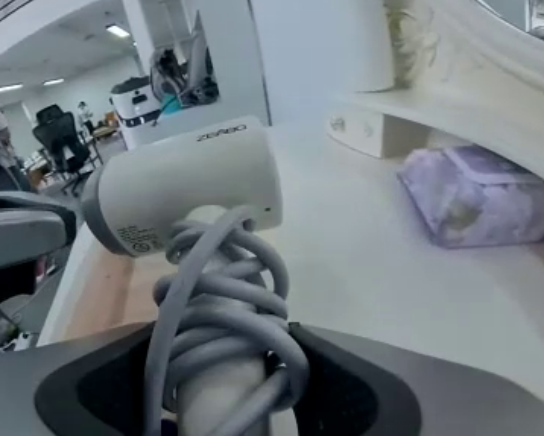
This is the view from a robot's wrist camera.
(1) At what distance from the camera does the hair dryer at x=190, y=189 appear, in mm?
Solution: approximately 113mm
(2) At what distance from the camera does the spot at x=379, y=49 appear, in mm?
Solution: approximately 297mm
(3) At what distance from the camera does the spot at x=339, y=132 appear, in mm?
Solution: approximately 400mm
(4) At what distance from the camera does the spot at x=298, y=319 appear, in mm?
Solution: approximately 170mm
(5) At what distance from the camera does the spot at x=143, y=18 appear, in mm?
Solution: approximately 2025mm
